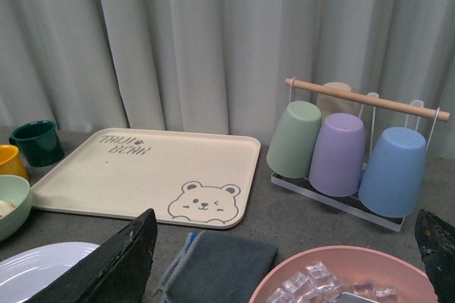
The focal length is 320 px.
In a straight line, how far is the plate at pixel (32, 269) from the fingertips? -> 43.1cm
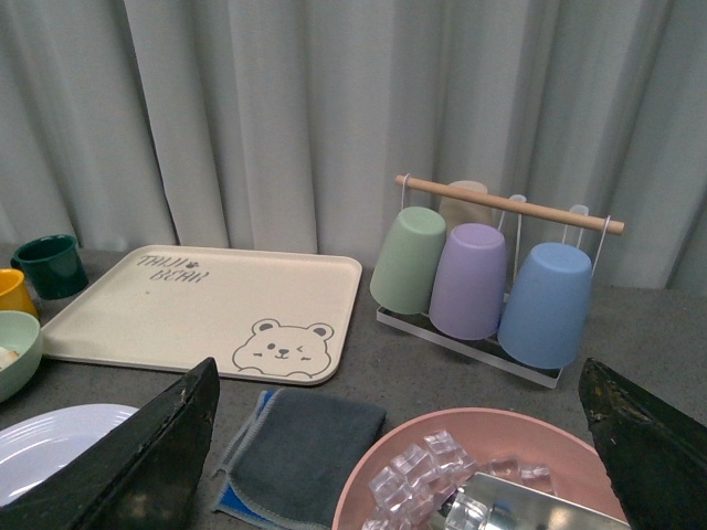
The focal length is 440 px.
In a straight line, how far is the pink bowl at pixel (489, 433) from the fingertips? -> 26.4cm
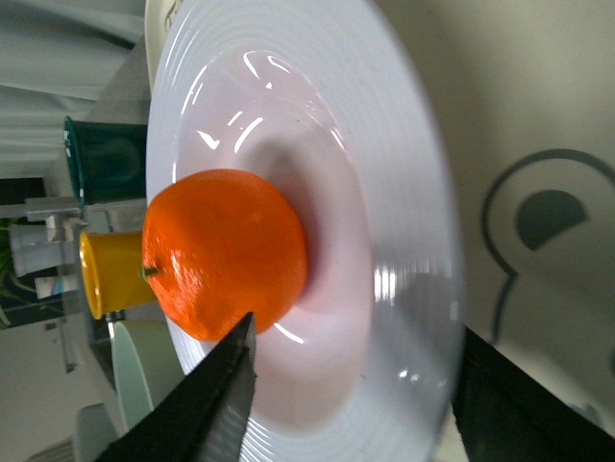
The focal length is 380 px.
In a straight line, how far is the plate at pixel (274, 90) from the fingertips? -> 9.6cm
